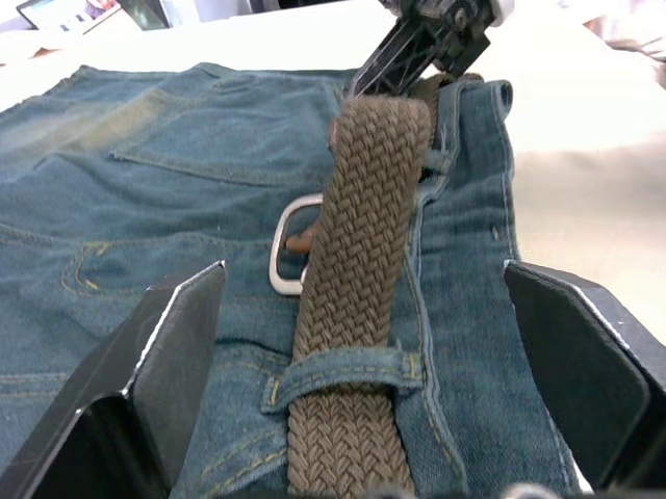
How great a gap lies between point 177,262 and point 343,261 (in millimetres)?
97

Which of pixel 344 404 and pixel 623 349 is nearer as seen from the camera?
pixel 623 349

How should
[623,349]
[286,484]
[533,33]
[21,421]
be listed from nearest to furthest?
[623,349] → [286,484] → [21,421] → [533,33]

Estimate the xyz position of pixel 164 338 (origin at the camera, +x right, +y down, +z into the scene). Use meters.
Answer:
(-0.028, 0.015, 0.067)

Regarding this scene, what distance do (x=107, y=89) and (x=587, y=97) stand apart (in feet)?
1.38

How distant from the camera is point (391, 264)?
0.494ft

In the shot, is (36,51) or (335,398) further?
(36,51)

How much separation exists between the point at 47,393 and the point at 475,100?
0.805ft

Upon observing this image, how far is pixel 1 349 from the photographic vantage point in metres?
0.18

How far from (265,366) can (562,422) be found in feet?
0.33

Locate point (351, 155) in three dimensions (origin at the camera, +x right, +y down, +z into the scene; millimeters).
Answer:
(7, -34, 149)

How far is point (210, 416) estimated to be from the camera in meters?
0.14

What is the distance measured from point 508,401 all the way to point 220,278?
0.10m

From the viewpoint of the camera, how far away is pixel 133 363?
62mm

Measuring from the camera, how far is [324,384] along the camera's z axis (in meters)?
0.13

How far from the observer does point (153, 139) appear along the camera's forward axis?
11.90 inches

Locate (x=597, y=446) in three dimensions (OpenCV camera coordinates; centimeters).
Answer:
(4.5, 3.4, 6.8)

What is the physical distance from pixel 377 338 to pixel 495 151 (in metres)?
0.12

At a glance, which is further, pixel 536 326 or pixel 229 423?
pixel 229 423

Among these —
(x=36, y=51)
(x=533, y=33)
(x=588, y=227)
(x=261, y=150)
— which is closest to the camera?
(x=588, y=227)

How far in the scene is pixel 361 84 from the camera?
0.23m

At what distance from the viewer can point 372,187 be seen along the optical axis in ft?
0.49

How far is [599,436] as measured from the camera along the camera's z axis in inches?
2.63
